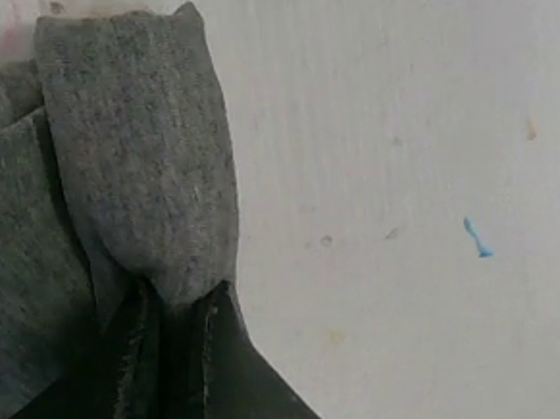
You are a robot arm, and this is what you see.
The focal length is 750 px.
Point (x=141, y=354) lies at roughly 10.4 centimeters from the camera.
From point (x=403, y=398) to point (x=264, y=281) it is 6.0 centimeters.
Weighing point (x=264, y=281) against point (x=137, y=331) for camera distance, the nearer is point (x=137, y=331).
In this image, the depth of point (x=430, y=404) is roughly 21.5 centimeters.
